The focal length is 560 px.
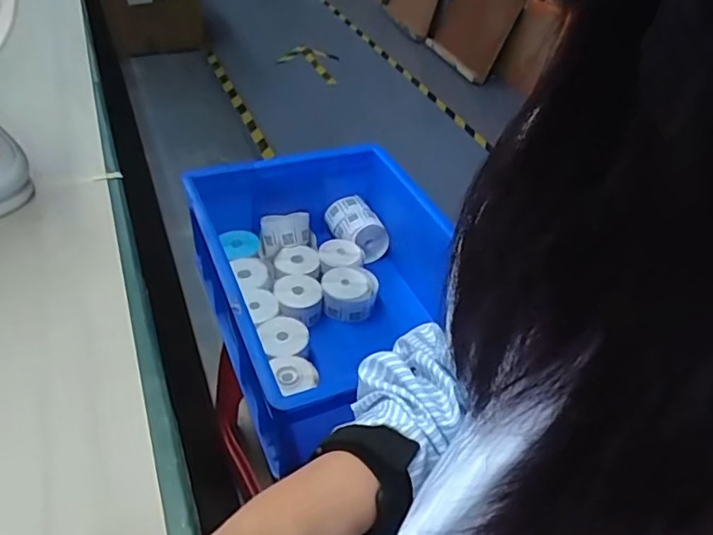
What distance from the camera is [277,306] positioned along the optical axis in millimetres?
727

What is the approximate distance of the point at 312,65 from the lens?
7.861 feet

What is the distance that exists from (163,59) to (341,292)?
7.067ft

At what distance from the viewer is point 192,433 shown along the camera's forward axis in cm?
126.4

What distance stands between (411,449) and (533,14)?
7.797 ft

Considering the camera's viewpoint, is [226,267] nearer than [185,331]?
Yes

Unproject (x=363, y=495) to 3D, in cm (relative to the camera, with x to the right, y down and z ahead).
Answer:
(0.4, 11.8, 29.1)

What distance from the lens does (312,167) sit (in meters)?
0.823

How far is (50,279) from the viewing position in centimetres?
46.1

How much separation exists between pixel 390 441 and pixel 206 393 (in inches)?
42.20

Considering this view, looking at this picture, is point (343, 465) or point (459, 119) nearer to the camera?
point (343, 465)

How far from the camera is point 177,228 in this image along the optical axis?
1645 mm

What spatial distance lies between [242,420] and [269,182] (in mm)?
603

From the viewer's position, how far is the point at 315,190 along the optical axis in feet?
2.796

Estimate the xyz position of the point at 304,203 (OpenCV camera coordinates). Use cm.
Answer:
(-7.9, -9.8, 85.7)

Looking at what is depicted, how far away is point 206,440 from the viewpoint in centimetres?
127.5

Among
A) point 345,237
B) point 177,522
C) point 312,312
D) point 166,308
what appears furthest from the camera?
point 166,308

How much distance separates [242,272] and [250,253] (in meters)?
0.040

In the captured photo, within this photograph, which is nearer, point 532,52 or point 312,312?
point 312,312

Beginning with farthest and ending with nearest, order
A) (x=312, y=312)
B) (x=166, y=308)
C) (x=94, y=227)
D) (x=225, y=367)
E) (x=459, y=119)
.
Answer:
1. (x=459, y=119)
2. (x=166, y=308)
3. (x=225, y=367)
4. (x=312, y=312)
5. (x=94, y=227)

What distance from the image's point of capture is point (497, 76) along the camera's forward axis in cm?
243.0

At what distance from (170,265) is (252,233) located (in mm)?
570

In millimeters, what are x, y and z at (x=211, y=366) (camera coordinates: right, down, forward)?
(-415, 285, 1611)
